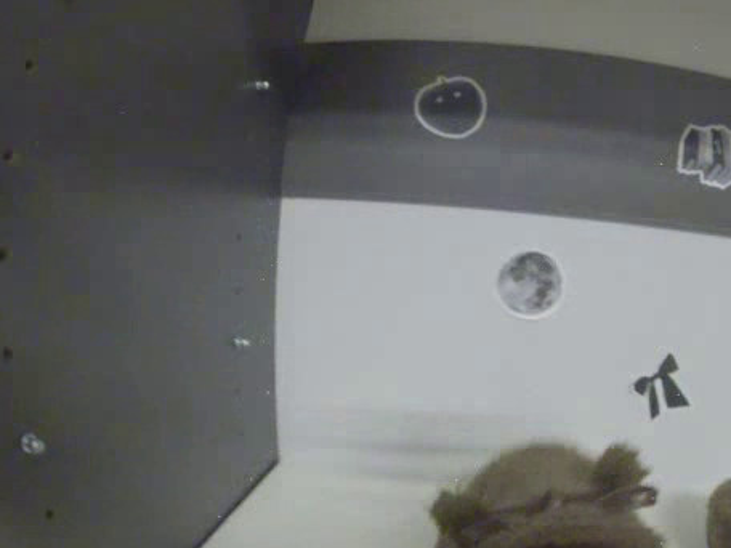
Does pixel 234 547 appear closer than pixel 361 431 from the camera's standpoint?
Yes

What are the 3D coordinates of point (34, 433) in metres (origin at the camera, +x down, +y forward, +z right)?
(0.054, 0.135, -0.112)

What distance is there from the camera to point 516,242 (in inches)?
11.05

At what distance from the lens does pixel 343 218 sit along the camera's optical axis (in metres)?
0.300

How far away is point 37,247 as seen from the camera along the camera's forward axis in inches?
5.41

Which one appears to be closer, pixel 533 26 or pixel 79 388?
pixel 79 388

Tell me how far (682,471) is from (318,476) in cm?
24.9

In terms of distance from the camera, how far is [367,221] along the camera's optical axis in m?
0.298

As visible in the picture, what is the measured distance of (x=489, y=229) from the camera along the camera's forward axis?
283 mm

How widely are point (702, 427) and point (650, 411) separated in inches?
1.64

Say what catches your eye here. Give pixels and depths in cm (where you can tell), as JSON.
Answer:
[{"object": "shoe cabinet", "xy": [64, 212], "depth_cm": 14.7}, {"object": "fuzzy brown shoe", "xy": [547, 515]}]

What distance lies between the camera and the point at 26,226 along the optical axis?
132 millimetres

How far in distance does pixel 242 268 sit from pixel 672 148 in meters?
0.255

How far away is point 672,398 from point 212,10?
34.9 centimetres

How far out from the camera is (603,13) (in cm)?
24.8

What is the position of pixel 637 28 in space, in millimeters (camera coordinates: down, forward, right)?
(-175, 245, 154)

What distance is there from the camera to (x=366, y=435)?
319 mm
